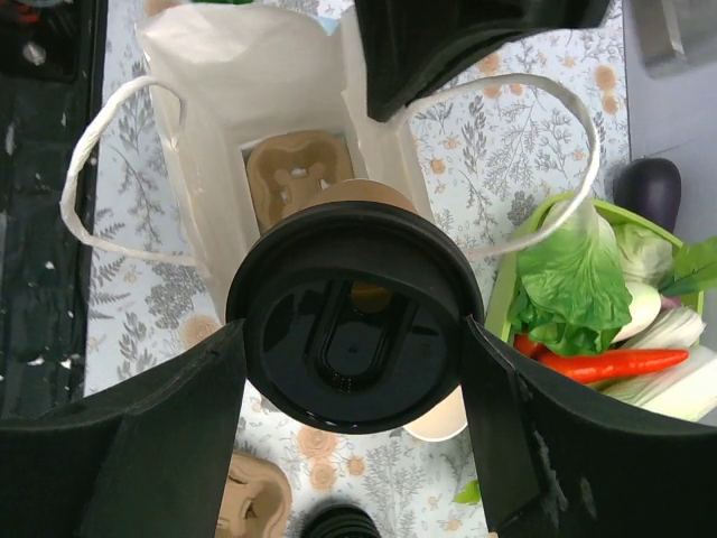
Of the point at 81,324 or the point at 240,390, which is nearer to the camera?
the point at 240,390

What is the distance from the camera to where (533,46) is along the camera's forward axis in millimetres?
619

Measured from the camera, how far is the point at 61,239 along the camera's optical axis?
43.5 centimetres

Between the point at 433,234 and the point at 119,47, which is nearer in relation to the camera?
the point at 433,234

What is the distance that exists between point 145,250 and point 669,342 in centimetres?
59.1

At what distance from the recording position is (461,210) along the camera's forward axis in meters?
0.56

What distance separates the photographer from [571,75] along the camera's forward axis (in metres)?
0.64

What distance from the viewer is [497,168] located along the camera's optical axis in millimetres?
585

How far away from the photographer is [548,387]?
0.291ft

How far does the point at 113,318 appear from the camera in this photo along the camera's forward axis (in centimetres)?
44.1

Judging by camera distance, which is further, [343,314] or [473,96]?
[473,96]

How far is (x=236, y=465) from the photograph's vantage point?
40.7 centimetres

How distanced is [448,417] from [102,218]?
0.40 metres

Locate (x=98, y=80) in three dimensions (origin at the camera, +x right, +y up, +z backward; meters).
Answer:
(-0.273, 0.203, -0.455)

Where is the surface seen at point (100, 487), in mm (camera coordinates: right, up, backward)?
(-37, -31, -63)

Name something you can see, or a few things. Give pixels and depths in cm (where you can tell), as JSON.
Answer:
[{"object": "cardboard cup carrier", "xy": [298, 179]}, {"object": "lidless cup", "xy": [443, 425], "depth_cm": 41.0}, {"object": "black lid", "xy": [354, 331], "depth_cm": 14.2}]

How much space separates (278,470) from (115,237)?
0.29 meters

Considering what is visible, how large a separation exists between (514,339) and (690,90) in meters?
0.42
